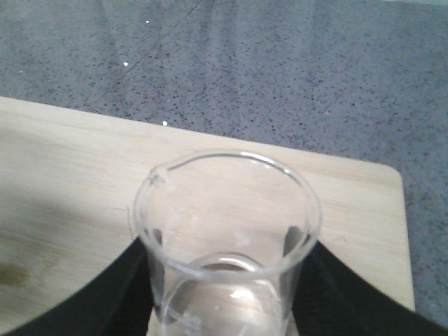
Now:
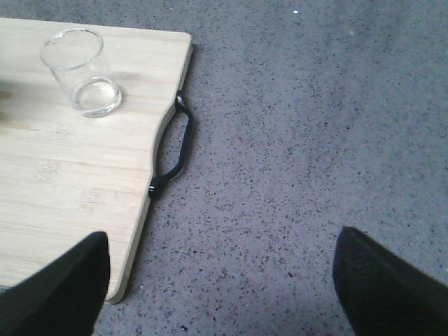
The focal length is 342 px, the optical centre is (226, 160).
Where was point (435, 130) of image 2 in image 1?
out of view
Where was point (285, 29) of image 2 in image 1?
out of view
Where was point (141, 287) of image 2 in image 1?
out of view
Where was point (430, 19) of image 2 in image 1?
out of view
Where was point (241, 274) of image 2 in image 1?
out of view
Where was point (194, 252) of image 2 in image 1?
out of view
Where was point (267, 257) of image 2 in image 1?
out of view
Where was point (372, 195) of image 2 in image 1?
out of view
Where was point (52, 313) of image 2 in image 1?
on the gripper
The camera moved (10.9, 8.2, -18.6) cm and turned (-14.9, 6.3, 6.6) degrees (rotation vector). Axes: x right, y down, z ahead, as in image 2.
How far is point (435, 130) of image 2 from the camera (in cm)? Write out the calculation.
In image 1: out of view, so can't triangulate
Depth ≈ 32.3 cm
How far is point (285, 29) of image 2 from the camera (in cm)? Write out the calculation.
In image 1: out of view, so can't triangulate
Depth ≈ 40.6 cm
